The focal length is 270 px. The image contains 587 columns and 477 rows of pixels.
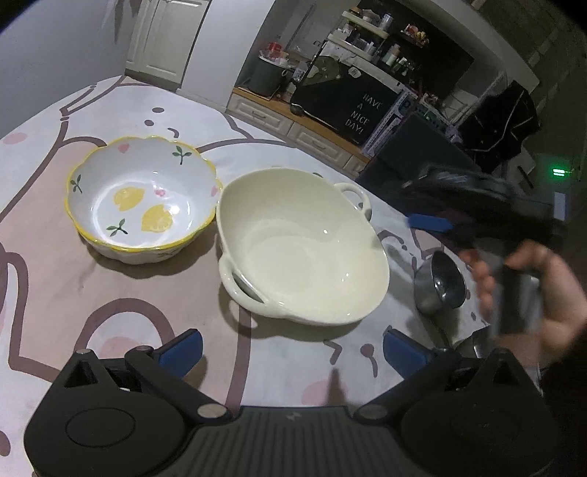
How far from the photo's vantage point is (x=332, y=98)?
1633 millimetres

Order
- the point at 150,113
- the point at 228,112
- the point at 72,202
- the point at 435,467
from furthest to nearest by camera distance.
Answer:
the point at 228,112
the point at 150,113
the point at 72,202
the point at 435,467

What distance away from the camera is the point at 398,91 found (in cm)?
144.6

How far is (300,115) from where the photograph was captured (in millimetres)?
1752

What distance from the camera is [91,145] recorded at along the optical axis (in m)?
0.252

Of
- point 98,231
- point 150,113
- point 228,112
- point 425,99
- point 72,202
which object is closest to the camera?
point 72,202

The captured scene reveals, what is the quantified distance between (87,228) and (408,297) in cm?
38.4

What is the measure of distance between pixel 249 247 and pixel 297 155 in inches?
9.06

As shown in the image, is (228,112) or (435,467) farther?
(228,112)

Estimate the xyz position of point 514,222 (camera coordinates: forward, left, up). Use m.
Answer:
(0.152, -0.164, 0.034)

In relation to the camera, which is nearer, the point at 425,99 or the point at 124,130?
the point at 124,130

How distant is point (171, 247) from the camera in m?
0.193

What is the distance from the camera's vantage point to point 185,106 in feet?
1.238

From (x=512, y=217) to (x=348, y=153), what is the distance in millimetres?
1879

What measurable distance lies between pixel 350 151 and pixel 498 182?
1.859m

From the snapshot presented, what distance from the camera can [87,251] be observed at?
0.195 metres

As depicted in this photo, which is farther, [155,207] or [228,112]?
[228,112]

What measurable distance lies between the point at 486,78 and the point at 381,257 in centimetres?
202.7

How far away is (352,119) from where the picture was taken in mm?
1693

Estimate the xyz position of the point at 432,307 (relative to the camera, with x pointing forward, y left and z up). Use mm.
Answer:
(331, -187, -54)

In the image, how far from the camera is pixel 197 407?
0.201ft

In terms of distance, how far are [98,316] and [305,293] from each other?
196 mm

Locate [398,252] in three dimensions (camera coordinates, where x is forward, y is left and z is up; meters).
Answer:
(0.398, -0.161, 0.023)
